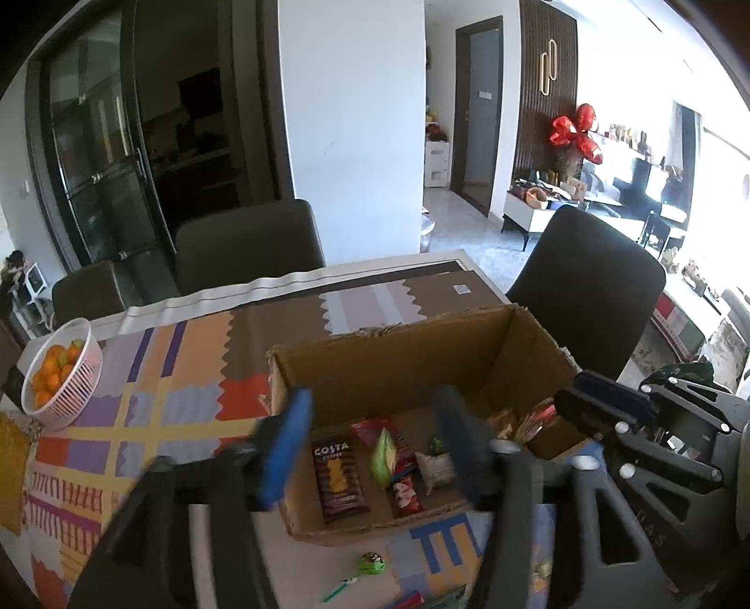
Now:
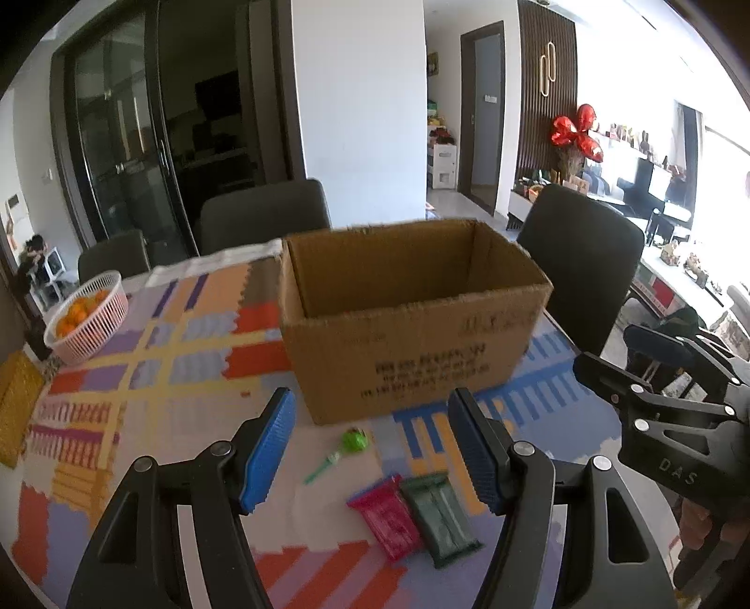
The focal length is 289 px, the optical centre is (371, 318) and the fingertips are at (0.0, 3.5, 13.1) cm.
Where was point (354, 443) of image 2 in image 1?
[371, 570]
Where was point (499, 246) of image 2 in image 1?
[543, 346]
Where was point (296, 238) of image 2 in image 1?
[286, 349]
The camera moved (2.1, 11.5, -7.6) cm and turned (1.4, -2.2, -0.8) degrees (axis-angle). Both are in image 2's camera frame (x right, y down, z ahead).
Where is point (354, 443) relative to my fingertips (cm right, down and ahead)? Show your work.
Same point in image 1: (371, 570)
Lens distortion: too large to triangulate
Depth by eye ≈ 25.7 cm
Right of the camera ≈ -1.7 cm
Down from the camera ≈ 11.9 cm
Offset = (right, down, depth) - fingertips = (-1.7, 11.9, 25.7) - (0.0, 3.5, 13.1) = (-1.7, 8.4, 12.6) cm
Between the fingers? no
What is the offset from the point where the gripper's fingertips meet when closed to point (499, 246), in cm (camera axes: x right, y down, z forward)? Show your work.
Same point in image 1: (543, 346)
Lens distortion: too large to triangulate
Depth by eye ≈ 29.4 cm
Right of the camera ≈ 14.4 cm
Down from the camera ≈ -8.1 cm
Offset = (right, down, depth) - fingertips = (14.4, -8.1, 29.4) - (0.0, 3.5, 13.1) = (14.4, -11.6, 16.3) cm
Between the fingers? no
